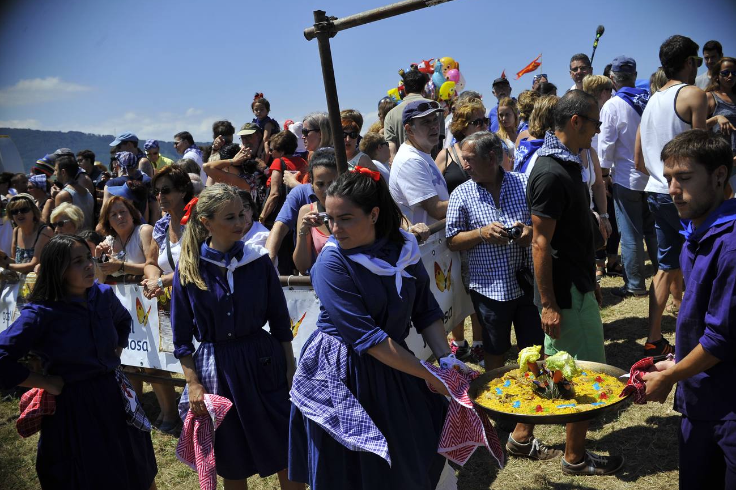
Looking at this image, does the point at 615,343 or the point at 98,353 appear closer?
the point at 98,353

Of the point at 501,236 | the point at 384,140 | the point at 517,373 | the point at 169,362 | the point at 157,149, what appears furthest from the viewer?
the point at 157,149

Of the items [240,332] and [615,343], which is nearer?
[240,332]

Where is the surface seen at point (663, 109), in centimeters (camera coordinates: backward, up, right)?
(-504, 116, 251)

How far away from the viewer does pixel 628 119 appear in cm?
645

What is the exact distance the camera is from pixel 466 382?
2.75 meters

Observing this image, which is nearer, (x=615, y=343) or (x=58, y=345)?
(x=58, y=345)

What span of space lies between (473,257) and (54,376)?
2.79 m

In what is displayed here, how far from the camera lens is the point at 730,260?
2.24 m

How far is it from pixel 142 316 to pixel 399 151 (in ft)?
8.90

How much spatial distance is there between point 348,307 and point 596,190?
150 inches

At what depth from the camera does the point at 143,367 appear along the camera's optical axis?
17.7 ft

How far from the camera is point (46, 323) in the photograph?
10.8 ft

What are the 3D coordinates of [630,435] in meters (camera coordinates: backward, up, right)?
(-4.22, -1.36, 1.88)

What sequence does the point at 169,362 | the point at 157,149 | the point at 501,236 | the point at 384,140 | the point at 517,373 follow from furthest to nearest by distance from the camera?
the point at 157,149, the point at 384,140, the point at 169,362, the point at 501,236, the point at 517,373

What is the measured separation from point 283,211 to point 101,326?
175 centimetres

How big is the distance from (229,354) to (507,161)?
4.28 m

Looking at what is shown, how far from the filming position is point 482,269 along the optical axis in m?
4.30

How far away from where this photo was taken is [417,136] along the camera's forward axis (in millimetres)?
5085

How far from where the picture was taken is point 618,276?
7.84 meters

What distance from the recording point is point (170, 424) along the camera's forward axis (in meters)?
5.41

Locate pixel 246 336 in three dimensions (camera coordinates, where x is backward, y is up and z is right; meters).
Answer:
(-3.35, -0.52, -0.69)

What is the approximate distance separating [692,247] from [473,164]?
1915 millimetres
